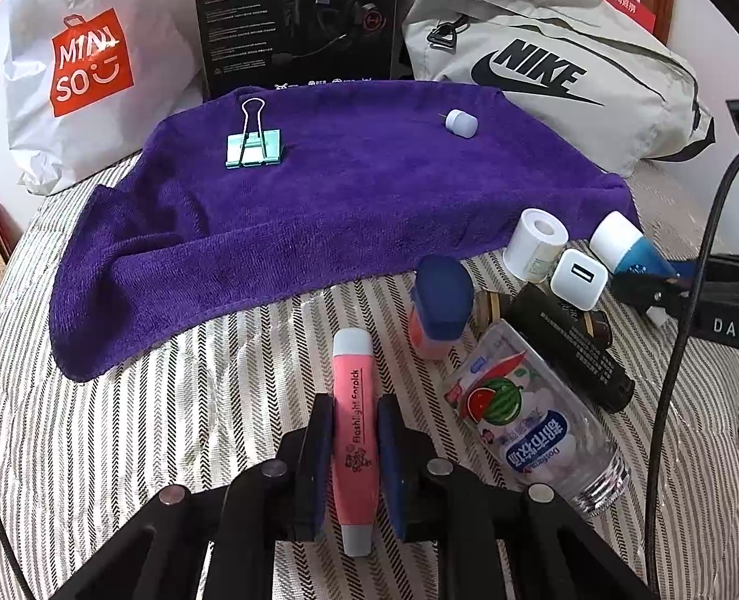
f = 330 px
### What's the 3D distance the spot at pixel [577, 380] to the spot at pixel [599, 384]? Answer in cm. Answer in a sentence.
The actual distance between the spot at pixel [577, 380] and the spot at pixel [599, 384] is close to 1.1 centimeters.

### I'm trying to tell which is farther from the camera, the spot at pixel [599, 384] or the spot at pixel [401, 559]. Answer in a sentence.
Of the spot at pixel [599, 384] and the spot at pixel [401, 559], the one sitting further away is the spot at pixel [599, 384].

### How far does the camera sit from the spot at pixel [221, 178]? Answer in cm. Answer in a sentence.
The spot at pixel [221, 178] sits 21.2 centimeters from the camera.

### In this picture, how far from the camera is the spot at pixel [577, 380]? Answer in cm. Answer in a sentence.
The distance from the camera to the spot at pixel [577, 380] comes out to 12.8 centimeters.

